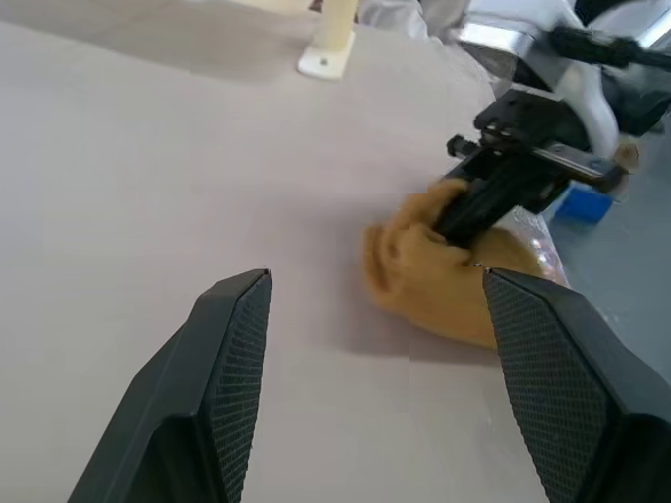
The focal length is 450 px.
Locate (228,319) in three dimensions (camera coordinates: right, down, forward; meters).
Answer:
(-0.018, 0.011, 0.075)

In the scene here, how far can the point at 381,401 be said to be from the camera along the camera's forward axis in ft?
0.56

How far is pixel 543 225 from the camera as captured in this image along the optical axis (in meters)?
0.29

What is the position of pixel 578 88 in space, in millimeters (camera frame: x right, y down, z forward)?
(111, -75, 204)

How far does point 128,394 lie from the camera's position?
0.06 metres

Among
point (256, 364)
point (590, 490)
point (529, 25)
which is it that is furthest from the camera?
point (529, 25)

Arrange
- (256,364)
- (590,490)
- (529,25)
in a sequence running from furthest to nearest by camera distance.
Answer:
(529,25), (256,364), (590,490)

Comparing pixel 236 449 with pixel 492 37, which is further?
pixel 492 37

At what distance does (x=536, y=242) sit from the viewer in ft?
0.89

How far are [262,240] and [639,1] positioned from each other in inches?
9.47

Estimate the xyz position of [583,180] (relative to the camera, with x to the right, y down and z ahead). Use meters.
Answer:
(0.108, -0.031, 0.196)

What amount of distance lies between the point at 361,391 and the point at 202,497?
112mm

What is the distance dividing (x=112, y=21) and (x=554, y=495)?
1.540ft

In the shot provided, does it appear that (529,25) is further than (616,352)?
Yes

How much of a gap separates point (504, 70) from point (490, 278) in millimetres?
142

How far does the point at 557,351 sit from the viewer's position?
7.1 cm

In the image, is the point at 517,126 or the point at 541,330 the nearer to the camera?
the point at 541,330

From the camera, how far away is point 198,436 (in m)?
0.06

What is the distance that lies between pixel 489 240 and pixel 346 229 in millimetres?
73

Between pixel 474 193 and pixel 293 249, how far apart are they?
94 millimetres

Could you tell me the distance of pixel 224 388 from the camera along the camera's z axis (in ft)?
0.22

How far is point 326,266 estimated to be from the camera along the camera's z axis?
8.52 inches

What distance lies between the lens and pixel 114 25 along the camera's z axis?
390 mm
